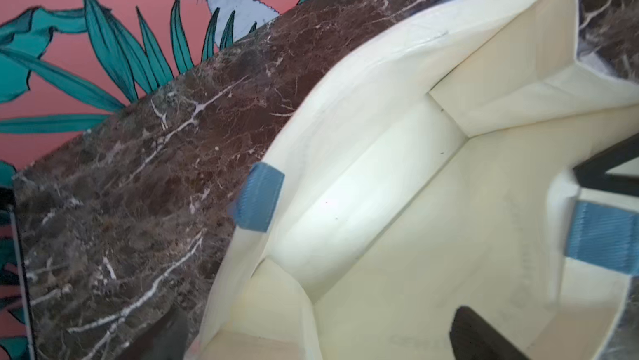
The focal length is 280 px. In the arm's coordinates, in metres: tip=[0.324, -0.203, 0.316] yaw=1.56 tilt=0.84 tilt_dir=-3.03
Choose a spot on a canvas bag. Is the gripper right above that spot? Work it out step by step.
Canvas bag: at (425, 152)
Spot straight below the gripper: (345, 291)
Gap right in the image ≈ 0.098 m
Gap up in the image ≈ 0.141 m
Image right, in the arm's axes = (cos(yaw), sin(yaw)) = (cos(1.56), sin(1.56)) = (0.011, 1.000)
Image up, in the arm's axes = (-sin(yaw), cos(yaw)) = (-1.000, 0.011)
Move = gap right * image right + gap up * image up = 0.098 * (0.011, 1.000) + 0.141 * (-1.000, 0.011) = (-0.140, 0.100) m
New position = tip + move = (0.324, -0.203) + (-0.140, 0.100) = (0.184, -0.103) m
Distance to move = sqrt((-0.140)^2 + 0.100^2) = 0.172 m
Lined up (within 0.02 m)? 0.172 >= 0.02, so no
